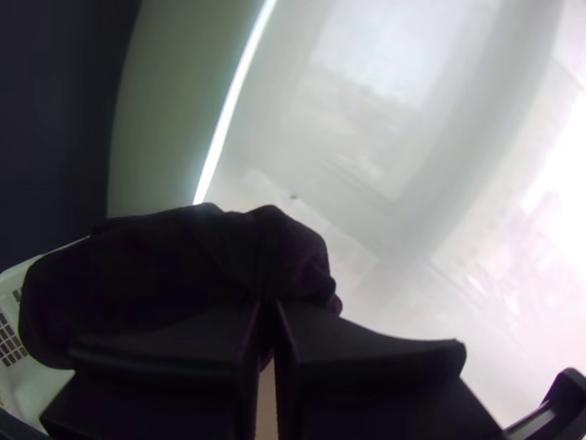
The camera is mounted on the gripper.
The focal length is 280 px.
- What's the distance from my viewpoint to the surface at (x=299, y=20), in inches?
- 19.4 in
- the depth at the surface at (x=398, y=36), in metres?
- 0.422 m
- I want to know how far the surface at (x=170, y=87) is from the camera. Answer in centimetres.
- 73.3 cm
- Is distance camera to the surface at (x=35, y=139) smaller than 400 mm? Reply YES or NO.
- NO
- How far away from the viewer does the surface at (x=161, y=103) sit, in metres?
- 0.772 m
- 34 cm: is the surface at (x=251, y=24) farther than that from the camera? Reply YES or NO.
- YES
